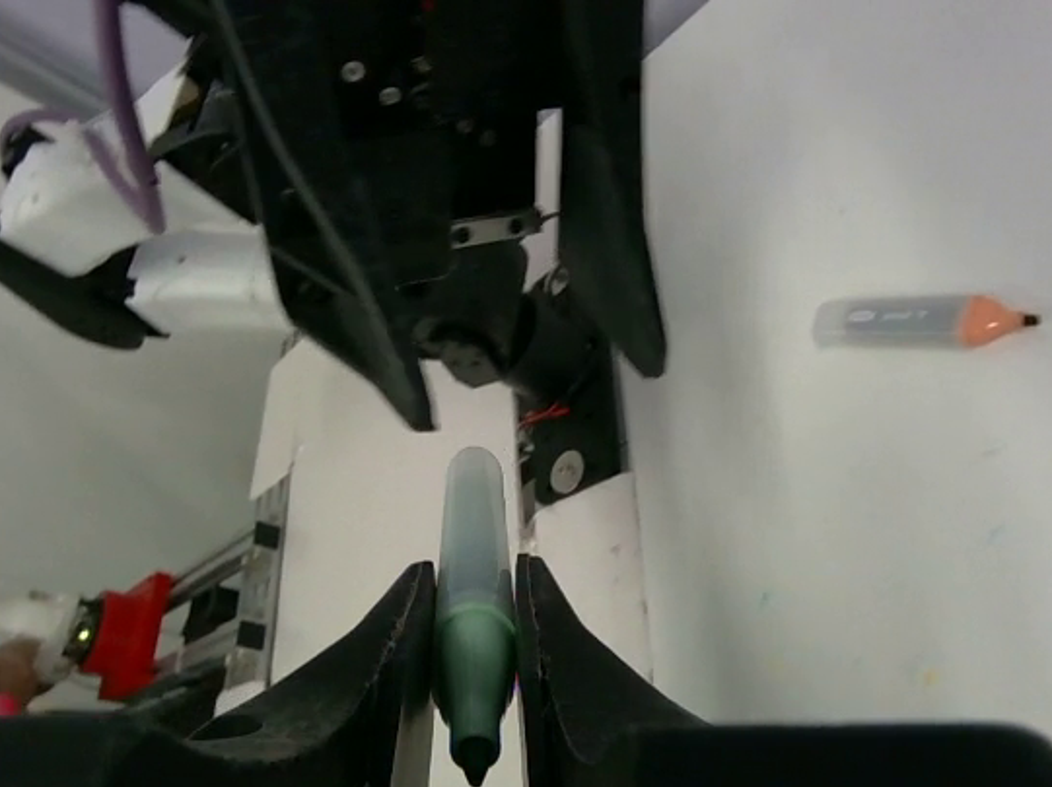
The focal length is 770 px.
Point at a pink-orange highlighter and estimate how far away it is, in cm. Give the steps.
Position in the image: (938, 319)
Endpoints: (815, 321), (1039, 321)
Size in pixels = 1039 - 815 = 224 px
Physical size ≈ 10.4 cm
Distance from the camera = focal length * physical size / size in pixels = 770 * 10.4 / 224 = 35.8 cm
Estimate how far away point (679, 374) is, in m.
0.47
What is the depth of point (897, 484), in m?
0.35
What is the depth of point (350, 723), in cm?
7.2
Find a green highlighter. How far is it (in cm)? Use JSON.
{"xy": [475, 613], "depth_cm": 12.4}
